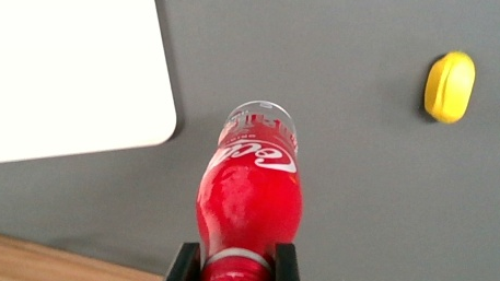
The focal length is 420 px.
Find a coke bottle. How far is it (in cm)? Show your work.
Pixel: (247, 200)
Edge pixels: (198, 228), (297, 229)
Apparent size = √((297 - 198)² + (229 - 228)²) = 99 px
Physical size ≈ 4.2 cm
Depth = focal length · physical size / apparent size = 420 · 4.2 / 99 = 17.8 cm
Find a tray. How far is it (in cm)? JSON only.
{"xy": [35, 39], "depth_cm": 50.3}
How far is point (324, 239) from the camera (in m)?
0.58
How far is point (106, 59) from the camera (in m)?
0.51
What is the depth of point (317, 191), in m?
0.56
